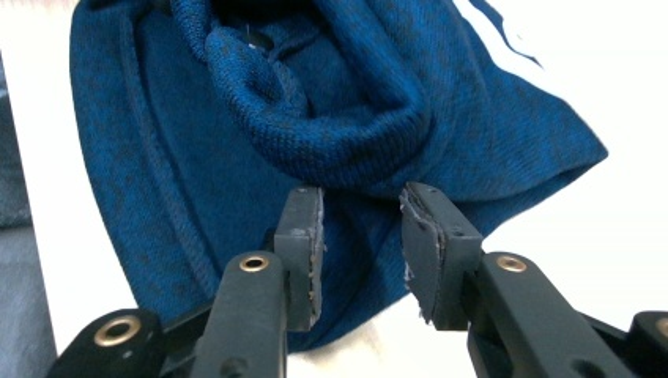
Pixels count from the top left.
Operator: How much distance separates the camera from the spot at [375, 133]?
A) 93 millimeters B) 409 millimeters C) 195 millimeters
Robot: A) 93 millimeters
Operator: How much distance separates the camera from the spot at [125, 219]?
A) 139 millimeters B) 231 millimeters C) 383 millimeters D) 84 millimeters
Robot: A) 139 millimeters
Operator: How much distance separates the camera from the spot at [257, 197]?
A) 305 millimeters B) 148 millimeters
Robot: B) 148 millimeters
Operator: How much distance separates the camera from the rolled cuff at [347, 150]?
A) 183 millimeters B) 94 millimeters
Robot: B) 94 millimeters
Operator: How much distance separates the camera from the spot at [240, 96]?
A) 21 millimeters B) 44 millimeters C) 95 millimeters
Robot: C) 95 millimeters
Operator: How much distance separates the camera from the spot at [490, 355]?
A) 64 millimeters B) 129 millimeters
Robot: A) 64 millimeters
